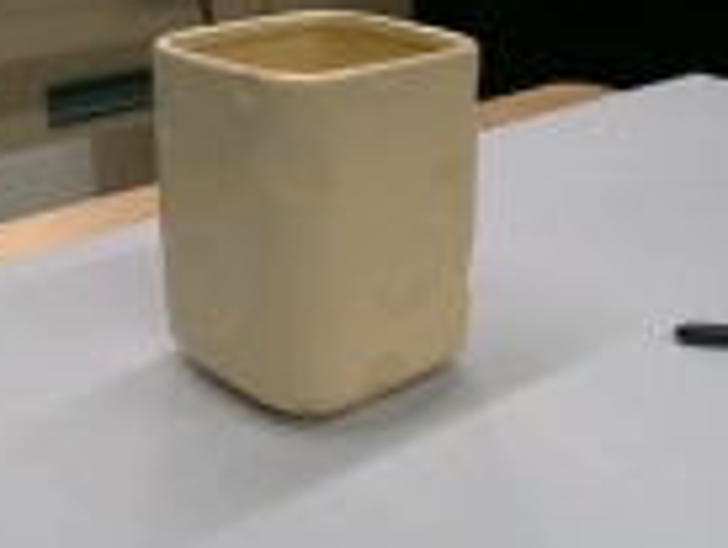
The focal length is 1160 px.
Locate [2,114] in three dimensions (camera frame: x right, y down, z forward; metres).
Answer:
(-0.513, -0.226, 1.590)

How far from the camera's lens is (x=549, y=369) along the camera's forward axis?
39.2cm

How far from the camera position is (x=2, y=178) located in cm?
233.3

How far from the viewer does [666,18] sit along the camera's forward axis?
1.681m

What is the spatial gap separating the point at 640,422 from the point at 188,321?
0.474 ft

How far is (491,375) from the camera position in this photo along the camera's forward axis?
0.389m

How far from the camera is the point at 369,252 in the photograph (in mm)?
340

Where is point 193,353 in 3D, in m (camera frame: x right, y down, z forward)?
(-0.057, 0.026, 0.378)

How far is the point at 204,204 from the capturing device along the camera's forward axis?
1.135 ft

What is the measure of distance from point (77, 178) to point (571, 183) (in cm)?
190.8

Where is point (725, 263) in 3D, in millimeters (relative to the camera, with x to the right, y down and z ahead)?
(145, -5, 479)

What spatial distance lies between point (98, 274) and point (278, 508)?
7.12 inches

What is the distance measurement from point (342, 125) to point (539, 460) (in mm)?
113

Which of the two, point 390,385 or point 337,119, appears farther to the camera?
point 390,385

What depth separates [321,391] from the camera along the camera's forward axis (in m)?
0.349

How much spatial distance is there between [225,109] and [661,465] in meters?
0.161

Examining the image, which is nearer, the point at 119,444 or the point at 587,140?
the point at 119,444

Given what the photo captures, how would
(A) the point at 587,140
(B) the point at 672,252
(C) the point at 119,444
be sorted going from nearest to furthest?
(C) the point at 119,444 < (B) the point at 672,252 < (A) the point at 587,140

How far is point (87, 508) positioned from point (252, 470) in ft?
0.157

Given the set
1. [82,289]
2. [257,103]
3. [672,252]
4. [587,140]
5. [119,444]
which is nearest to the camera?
[257,103]

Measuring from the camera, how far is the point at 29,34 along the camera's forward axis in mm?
1563

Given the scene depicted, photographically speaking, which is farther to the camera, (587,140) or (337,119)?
(587,140)

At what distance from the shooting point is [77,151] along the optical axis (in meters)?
2.350
